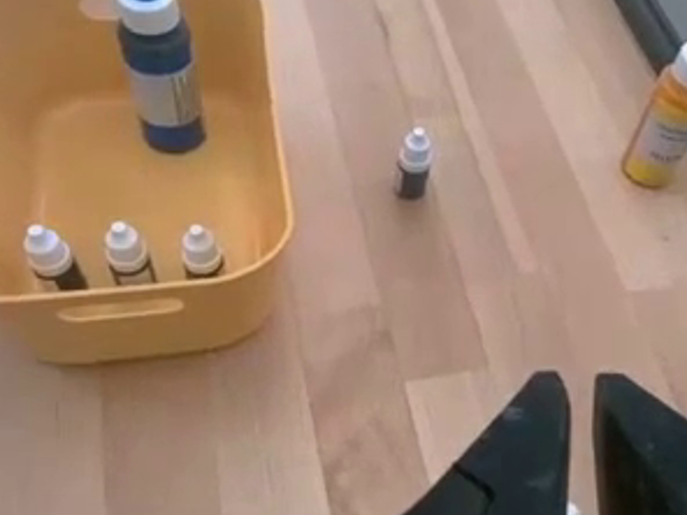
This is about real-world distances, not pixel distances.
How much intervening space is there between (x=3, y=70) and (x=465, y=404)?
0.29 meters

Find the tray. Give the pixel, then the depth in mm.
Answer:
[119,158], 460 mm

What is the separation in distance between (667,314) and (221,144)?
0.28 m

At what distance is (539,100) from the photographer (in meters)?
0.51

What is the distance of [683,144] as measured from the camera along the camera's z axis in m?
0.43

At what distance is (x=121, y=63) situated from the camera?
46.7 centimetres

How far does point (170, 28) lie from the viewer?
0.40 m

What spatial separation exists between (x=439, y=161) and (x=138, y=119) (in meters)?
0.18

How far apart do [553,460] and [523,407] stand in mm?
15

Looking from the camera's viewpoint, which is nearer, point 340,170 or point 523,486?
point 523,486

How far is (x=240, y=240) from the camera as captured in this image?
1.407 ft

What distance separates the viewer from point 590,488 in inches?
13.70

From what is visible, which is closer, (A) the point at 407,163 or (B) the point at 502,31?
(A) the point at 407,163

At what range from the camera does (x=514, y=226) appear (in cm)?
44.4

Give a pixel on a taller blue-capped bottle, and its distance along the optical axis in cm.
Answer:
(158, 70), 41.8 cm

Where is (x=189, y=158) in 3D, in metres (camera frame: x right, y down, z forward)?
(-0.085, -0.056, 0.463)

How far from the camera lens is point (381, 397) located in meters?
0.38

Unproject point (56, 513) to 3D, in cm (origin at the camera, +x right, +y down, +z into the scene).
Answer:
(-11.9, 10.9, 34.3)
